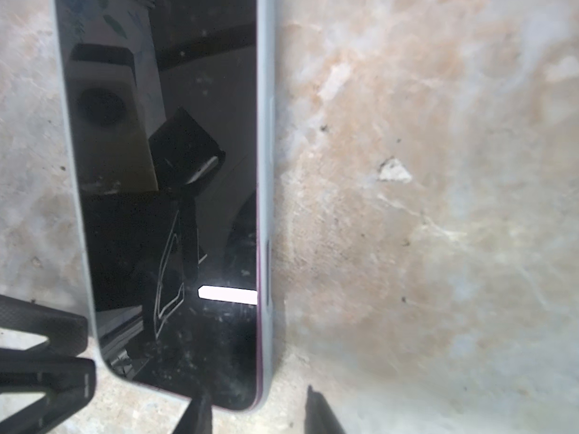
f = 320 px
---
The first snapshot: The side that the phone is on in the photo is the left.
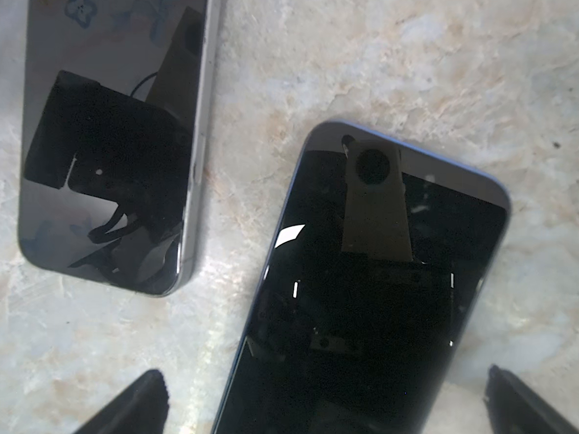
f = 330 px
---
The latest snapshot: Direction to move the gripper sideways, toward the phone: right.
